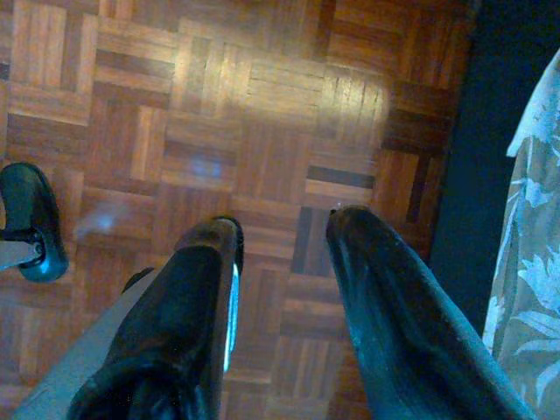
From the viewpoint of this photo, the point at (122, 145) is 24 in away.
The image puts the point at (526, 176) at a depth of 16 in.
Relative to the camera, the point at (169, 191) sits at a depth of 25 in.
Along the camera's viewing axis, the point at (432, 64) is 25 in out.
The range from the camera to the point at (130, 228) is 25 in.
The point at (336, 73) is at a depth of 25 in.
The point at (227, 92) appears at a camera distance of 24 in.
